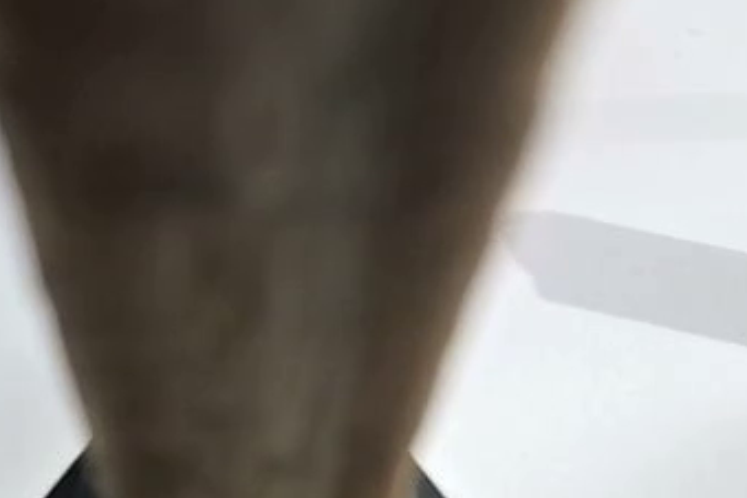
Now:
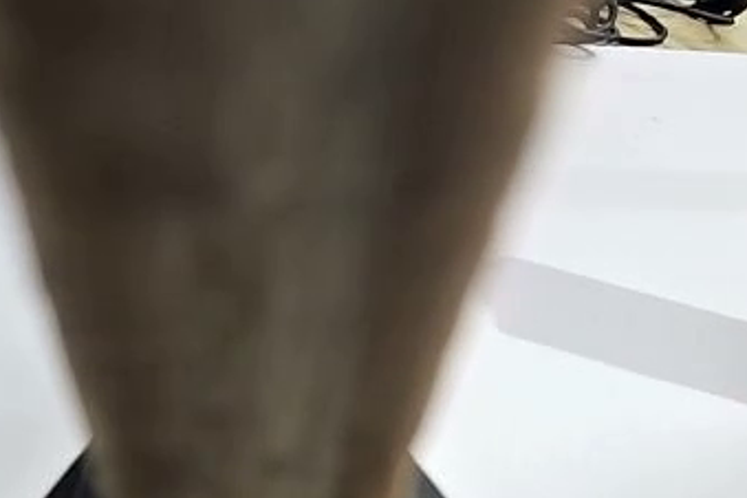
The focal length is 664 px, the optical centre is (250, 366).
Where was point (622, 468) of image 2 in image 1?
[663, 441]
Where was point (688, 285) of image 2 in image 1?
[731, 226]
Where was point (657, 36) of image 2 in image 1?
out of view
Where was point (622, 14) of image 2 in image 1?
out of view
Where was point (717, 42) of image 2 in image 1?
out of view
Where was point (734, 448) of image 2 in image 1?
out of view
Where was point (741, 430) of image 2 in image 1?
out of view
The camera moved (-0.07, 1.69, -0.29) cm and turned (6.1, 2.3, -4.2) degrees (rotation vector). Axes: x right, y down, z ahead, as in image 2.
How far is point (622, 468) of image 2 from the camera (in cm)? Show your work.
Match in image 1: (663, 441)
Lens distortion: small
Corrected for the turn = (663, 441) rotated by (-6.1, -2.3, 4.2) degrees = (626, 540)
Disparity in y = 540 − 468 = 72 px
Pixels from centre = 540 − 366 = 174 px
Depth = (focal length × move down − pixels from centre × move ahead) ÷ disparity = (664 × 1.69 − 174 × (-0.29)) ÷ 72 = (1122.16 − (-50.46)) ÷ 72 = 1172.62 ÷ 72 = 16.3 cm
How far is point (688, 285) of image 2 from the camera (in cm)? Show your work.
Match in image 1: (731, 226)
Lens distortion: small
Corrected for the turn = (731, 226) rotated by (-6.1, -2.3, 4.2) degrees = (691, 334)
Disparity in y = 334 − 285 = 49 px
Pixels from centre = 334 − 366 = -32 px
Depth = (focal length × move down − pixels from centre × move ahead) ÷ disparity = (664 × 1.69 − (-32) × (-0.29)) ÷ 49 = (1122.16 − 9.28) ÷ 49 = 1112.88 ÷ 49 = 22.7 cm
